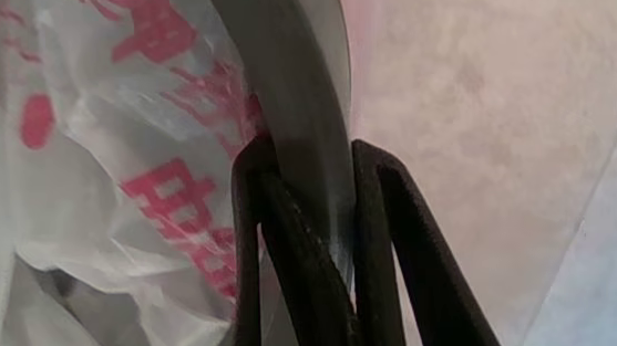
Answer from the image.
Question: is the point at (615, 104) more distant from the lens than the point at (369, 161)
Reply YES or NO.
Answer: YES.

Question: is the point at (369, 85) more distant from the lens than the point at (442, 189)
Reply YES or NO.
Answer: NO.

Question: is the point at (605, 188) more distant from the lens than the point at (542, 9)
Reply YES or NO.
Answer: YES.

